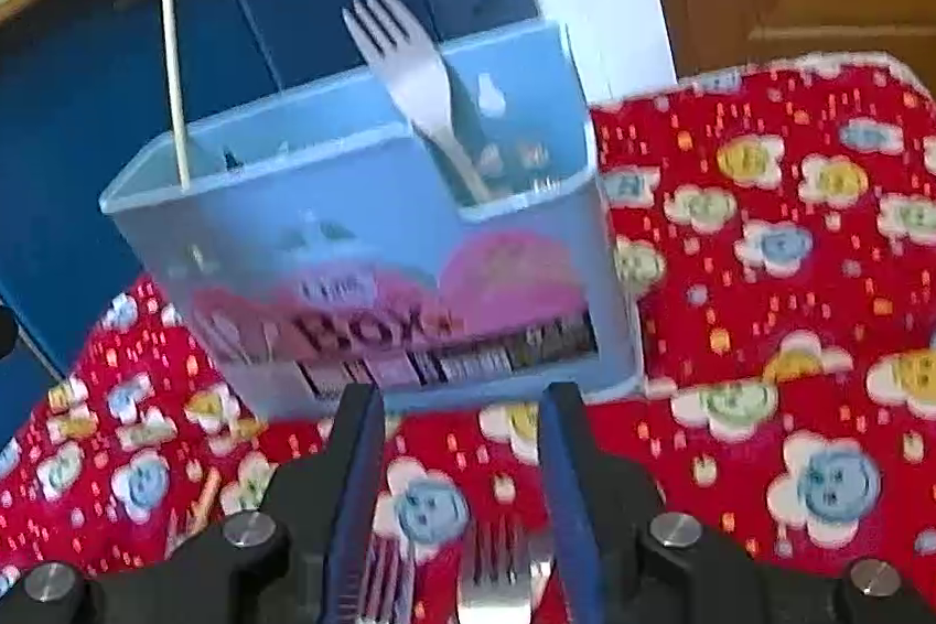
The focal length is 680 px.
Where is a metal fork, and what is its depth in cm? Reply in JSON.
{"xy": [494, 608], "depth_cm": 19.8}
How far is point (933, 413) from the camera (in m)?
0.186
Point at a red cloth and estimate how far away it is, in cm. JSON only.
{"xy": [861, 384], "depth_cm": 20.9}
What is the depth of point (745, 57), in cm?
130.3
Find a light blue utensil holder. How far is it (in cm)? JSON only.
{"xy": [322, 255], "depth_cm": 23.2}
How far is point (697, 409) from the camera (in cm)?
22.8
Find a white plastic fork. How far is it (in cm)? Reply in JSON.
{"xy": [389, 41], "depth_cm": 25.0}
